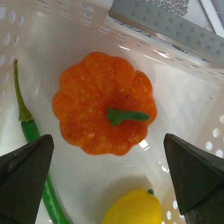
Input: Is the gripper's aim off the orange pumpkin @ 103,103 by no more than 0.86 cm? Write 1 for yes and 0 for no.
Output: 0
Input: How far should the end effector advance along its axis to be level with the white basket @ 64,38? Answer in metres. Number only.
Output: 0.079
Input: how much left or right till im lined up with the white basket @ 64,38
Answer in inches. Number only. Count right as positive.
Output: -1.5
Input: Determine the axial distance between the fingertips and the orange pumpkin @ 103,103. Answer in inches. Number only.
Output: 0.7
